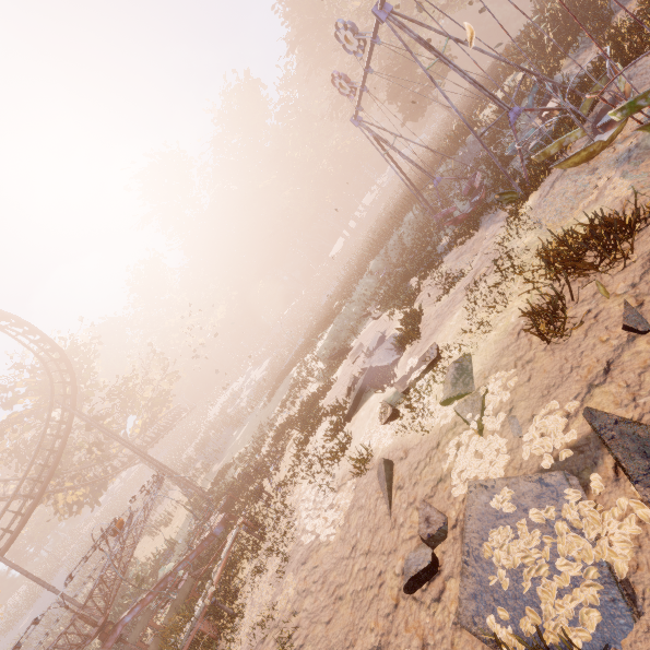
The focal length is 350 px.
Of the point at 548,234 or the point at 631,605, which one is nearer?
the point at 631,605

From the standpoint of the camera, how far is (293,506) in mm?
9828

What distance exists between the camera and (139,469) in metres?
76.6

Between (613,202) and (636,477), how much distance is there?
17.1 ft

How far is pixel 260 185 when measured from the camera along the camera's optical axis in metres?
58.1

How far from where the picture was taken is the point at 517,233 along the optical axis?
8827mm

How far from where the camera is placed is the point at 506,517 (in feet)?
13.0

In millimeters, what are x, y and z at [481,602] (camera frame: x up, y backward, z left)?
(-2886, -3659, -1619)

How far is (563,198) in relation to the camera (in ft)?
26.9

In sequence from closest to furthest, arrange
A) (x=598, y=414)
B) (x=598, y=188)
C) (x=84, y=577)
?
1. (x=598, y=414)
2. (x=598, y=188)
3. (x=84, y=577)

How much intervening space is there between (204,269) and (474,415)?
215 ft

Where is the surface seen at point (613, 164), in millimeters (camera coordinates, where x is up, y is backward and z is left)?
(3394, -7596, -6087)

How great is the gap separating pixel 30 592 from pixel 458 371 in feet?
257

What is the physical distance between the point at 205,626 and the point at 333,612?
5.16 meters

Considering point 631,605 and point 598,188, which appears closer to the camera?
point 631,605

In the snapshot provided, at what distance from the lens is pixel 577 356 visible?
4.74 metres

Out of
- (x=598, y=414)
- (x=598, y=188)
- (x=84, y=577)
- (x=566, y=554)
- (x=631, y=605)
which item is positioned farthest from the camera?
(x=84, y=577)

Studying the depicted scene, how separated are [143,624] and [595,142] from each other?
2268 cm

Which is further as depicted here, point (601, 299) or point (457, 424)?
point (457, 424)

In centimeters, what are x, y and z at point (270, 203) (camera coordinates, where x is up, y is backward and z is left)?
(2115, -6093, 962)

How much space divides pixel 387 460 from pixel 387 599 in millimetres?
2549

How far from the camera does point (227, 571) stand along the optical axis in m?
11.2

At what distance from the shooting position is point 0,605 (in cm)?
3062
